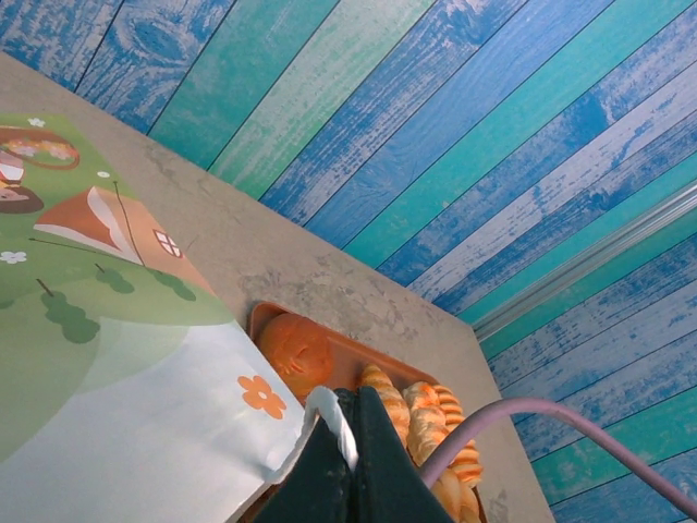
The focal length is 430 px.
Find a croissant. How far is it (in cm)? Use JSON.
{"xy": [383, 381], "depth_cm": 54.5}
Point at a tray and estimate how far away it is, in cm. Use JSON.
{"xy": [352, 354], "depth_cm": 59.4}
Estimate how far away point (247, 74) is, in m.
0.565
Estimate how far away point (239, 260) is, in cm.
55.0
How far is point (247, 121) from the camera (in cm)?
60.7
